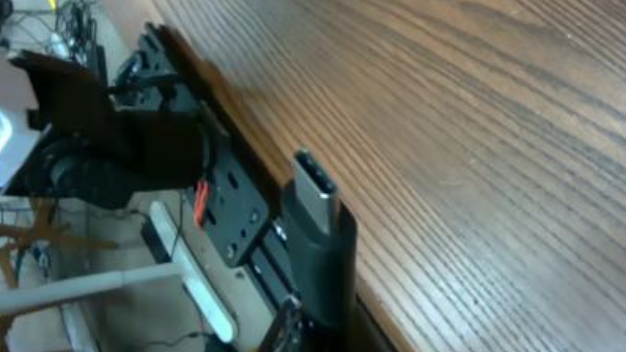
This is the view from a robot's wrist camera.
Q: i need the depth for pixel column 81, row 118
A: 31.1 cm.
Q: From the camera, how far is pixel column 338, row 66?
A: 35.1 cm.
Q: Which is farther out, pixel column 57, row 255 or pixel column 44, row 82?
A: Pixel column 57, row 255.
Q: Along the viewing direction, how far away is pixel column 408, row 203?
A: 31.7 cm.
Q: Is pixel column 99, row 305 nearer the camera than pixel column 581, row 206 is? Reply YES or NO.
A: NO.
